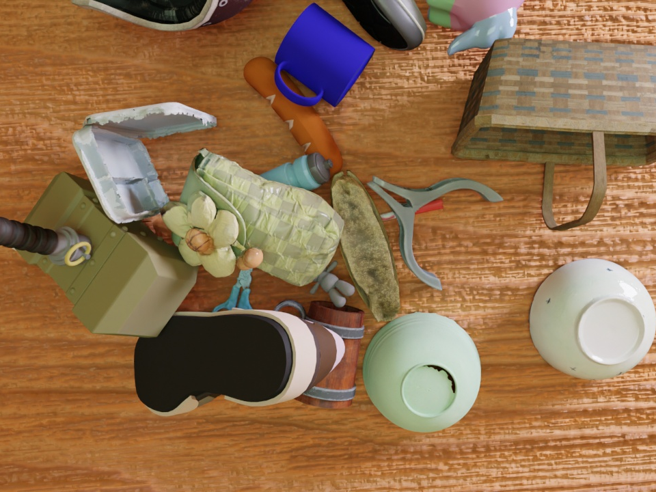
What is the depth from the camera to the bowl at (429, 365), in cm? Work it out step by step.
Opposite edges: (421, 312), (421, 432)
Actual span parallel to the image plane ≈ 14.6 cm
Span in pixels = 432 - 312 = 120 px
Focal length ≈ 630 px
Distance from the camera = focal length * actual span / span in pixels = 630 * 14.6 / 120 = 76.7 cm
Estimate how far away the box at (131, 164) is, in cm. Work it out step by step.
Opposite edges: (83, 124), (216, 124)
Actual span parallel to the image plane ≈ 13.8 cm
Span in pixels = 216 - 83 = 133 px
Distance from the camera = focal length * actual span / span in pixels = 630 * 13.8 / 133 = 65.4 cm
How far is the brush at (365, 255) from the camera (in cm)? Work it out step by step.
Opposite edges: (342, 172), (387, 321)
Actual span parallel to the image plane ≈ 18.6 cm
Span in pixels = sqrt((387 - 342)^2 + (321 - 172)^2) = 156 px
Distance from the camera = focal length * actual span / span in pixels = 630 * 18.6 / 156 = 75.1 cm
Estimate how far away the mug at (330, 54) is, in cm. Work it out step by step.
Opposite edges: (344, 25), (289, 99)
Actual span parallel to the image plane ≈ 10.4 cm
Span in pixels = sqrt((344 - 289)^2 + (99 - 25)^2) = 92 px
Distance from the camera = focal length * actual span / span in pixels = 630 * 10.4 / 92 = 71.2 cm
